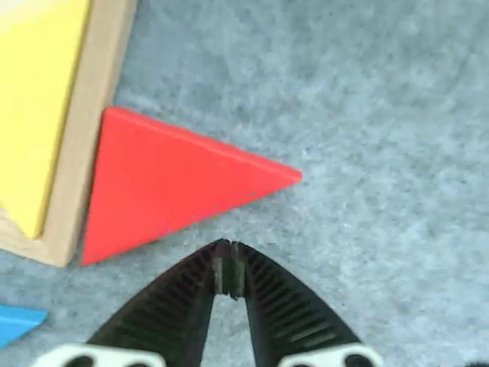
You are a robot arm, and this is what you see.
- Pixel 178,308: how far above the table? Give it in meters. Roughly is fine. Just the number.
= 0.05
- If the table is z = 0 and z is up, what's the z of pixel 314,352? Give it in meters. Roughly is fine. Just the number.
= 0.06
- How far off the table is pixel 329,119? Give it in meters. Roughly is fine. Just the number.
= 0.00
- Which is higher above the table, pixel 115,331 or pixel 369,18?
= pixel 115,331
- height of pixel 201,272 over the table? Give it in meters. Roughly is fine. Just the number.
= 0.04
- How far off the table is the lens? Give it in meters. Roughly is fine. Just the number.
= 0.12
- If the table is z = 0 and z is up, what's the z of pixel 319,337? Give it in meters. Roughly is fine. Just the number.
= 0.06
